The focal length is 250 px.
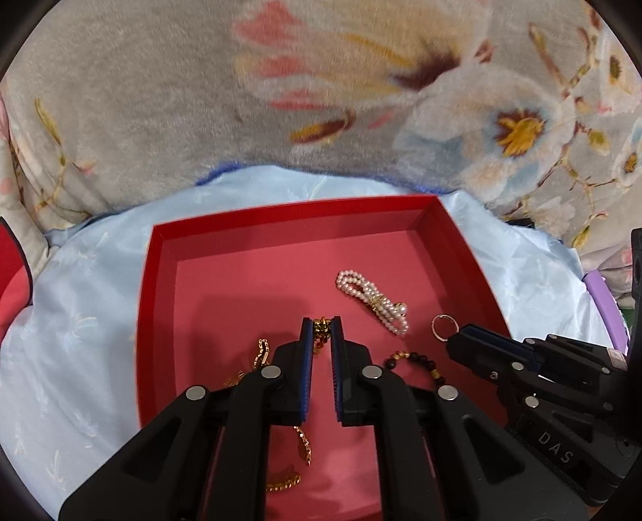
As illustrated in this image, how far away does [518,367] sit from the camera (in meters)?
0.083

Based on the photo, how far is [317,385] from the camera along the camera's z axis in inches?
6.03

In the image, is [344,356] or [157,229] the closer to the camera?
[344,356]

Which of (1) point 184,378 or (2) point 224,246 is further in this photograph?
(2) point 224,246

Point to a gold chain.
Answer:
[321, 331]

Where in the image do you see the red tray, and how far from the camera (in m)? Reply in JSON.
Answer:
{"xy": [281, 217], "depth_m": 0.186}

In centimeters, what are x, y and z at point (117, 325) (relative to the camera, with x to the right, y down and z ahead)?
(-17.2, 5.5, 15.0)

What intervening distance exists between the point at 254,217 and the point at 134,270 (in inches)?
5.17

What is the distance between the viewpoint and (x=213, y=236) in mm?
182

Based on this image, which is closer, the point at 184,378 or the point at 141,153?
the point at 184,378

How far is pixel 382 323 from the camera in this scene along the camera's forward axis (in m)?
0.181

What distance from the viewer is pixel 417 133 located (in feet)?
0.618

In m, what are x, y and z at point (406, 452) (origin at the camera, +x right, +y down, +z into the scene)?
(0.021, 0.047, 0.044)

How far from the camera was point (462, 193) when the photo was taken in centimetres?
23.4

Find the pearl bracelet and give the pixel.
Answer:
[371, 295]

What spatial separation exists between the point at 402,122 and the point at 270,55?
0.120 m

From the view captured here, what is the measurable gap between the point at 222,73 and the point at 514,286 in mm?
339

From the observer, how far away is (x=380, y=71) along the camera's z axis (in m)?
0.136

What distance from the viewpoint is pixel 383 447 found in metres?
0.049

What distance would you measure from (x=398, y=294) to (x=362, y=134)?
140 millimetres
